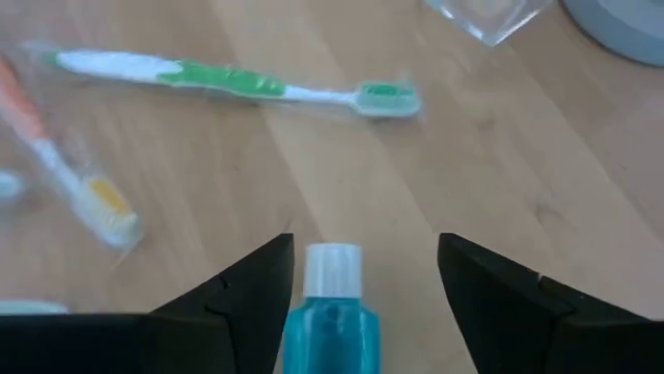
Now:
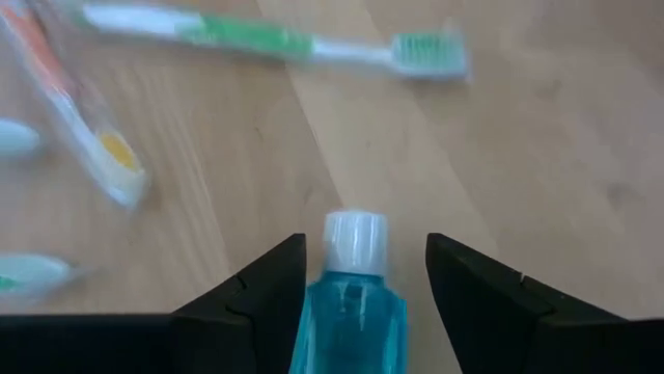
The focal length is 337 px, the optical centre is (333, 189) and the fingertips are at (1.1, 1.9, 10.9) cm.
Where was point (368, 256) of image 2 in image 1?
[345, 281]
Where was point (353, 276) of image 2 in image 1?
[333, 300]
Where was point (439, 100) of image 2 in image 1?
[396, 134]
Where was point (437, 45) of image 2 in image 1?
[394, 92]
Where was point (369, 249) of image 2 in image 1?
[346, 276]
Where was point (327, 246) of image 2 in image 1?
[309, 275]
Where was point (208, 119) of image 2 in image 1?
[190, 161]
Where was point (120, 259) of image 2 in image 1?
[118, 299]
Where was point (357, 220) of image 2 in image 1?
[336, 251]
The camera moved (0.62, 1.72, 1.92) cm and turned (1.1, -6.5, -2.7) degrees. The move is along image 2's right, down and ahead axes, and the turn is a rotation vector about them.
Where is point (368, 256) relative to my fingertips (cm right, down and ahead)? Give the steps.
Match in image 1: (345, 281)
Lens distortion: small
Corrected for the turn = (345, 281) rotated by (-1.1, 6.5, 2.7) degrees = (379, 290)
Disparity in y = 290 - 256 = 34 px
Pixels from centre = 290 - 189 = 101 px
Depth = (focal length * move down - pixels from centre * move ahead) / disparity = (337 * 1.72 - 101 * 1.92) / 34 = (579.64 - 193.92) / 34 = 385.72 / 34 = 11.3 cm
Right of the camera = (x - centre x) * depth / focal length = (368 - 333) * 11.3 / 337 = 1.2 cm
Down from the camera = (y - centre y) * depth / focal length = (256 - 189) * 11.3 / 337 = 2.2 cm
Offset = (right, down, depth) - fingertips = (1.2, 2.2, 11.3) - (1.1, 1.9, 10.9) = (0.1, 0.3, 0.4) cm
Between the fingers? yes
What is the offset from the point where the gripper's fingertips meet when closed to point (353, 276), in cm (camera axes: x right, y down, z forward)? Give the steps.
Match in image 1: (333, 300)
Lens distortion: small
Corrected for the turn = (333, 300) rotated by (-1.1, 6.5, 2.7) degrees = (366, 309)
Disparity in y = 309 - 276 = 33 px
Pixels from centre = 309 - 189 = 120 px
Depth = (focal length * move down - pixels from centre * move ahead) / disparity = (337 * 1.72 - 120 * 1.92) / 33 = (579.64 - 230.4) / 33 = 349.24 / 33 = 10.6 cm
Right of the camera = (x - centre x) * depth / focal length = (353 - 333) * 10.6 / 337 = 0.6 cm
Down from the camera = (y - centre y) * depth / focal length = (276 - 189) * 10.6 / 337 = 2.7 cm
Offset = (right, down, depth) - fingertips = (0.6, 2.7, 10.6) - (1.1, 1.9, 10.9) = (-0.5, 0.8, -0.3) cm
Between the fingers? yes
